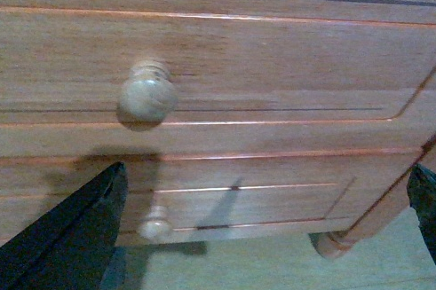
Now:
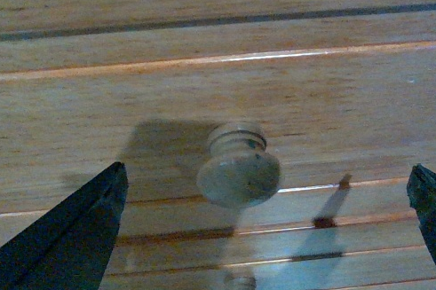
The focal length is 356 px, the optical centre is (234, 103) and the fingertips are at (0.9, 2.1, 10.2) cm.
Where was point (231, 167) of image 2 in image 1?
[139, 84]
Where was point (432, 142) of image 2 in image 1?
[286, 91]
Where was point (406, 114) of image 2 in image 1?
[264, 68]
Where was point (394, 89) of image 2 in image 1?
[254, 47]
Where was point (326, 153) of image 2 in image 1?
[213, 93]
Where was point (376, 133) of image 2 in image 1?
[246, 80]
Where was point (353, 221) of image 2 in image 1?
[242, 155]
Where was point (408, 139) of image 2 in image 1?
[270, 88]
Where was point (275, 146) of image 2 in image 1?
[177, 83]
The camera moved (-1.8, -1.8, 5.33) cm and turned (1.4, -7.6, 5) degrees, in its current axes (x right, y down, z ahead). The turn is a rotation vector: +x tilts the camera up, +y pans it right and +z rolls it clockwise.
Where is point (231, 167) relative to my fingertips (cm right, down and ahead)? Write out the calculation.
Same point in image 1: (139, 84)
Lens distortion: small
With the camera's turn undone = (139, 84) rotated by (-1.4, 7.6, -5) degrees = (187, 99)
Disparity in y = 99 - 167 = -68 px
Pixels from centre = 99 - 103 = -4 px
Depth = (focal length * move down - pixels from centre * move ahead) / disparity = (356 * (-1.8) - (-4) * 5.33) / (-68) = (-640.8 - (-21.32)) / (-68) = -619.48 / (-68) = 9.1 cm
Right of the camera = (x - centre x) * depth / focal length = (231 - 234) * 9.1 / 356 = -0.1 cm
Down from the camera = (y - centre y) * depth / focal length = (167 - 103) * 9.1 / 356 = 1.6 cm
Offset = (right, down, depth) - fingertips = (-0.1, 1.6, 9.1) - (0.9, 2.1, 10.2) = (-1.0, -0.5, -1.1) cm
Is that point where the fingertips would close? yes
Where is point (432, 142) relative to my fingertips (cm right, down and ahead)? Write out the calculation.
Same point in image 1: (286, 91)
Lens distortion: small
With the camera's turn undone = (286, 91) rotated by (-1.4, 7.6, -5) degrees = (334, 93)
Disparity in x = 334 - 432 = -98 px
Pixels from centre = 334 - 234 = 100 px
Depth = (focal length * move right - pixels from centre * move ahead) / disparity = (356 * (-1.8) - 100 * 5.33) / (-98) = (-640.8 - 533) / (-98) = -1173.8 / (-98) = 12.0 cm
Right of the camera = (x - centre x) * depth / focal length = (432 - 234) * 12.0 / 356 = 6.7 cm
Down from the camera = (y - centre y) * depth / focal length = (142 - 103) * 12.0 / 356 = 1.3 cm
Offset = (right, down, depth) - fingertips = (6.7, 1.3, 12.0) - (0.9, 2.1, 10.2) = (5.8, -0.8, 1.8) cm
Is that point where the fingertips would close? no
